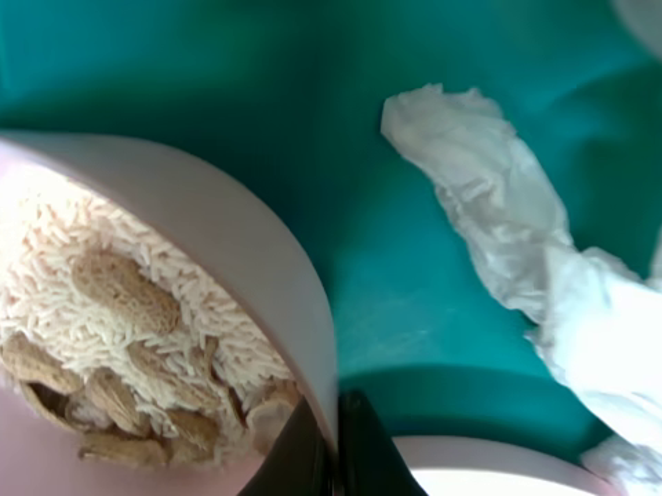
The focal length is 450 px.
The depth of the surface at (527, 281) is 9.6 centimetres.
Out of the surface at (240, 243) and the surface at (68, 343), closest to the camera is the surface at (240, 243).
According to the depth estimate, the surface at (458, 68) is 10.0 centimetres from the camera.
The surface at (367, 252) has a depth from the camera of 12.1 centimetres.
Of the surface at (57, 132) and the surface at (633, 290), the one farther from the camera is the surface at (57, 132).
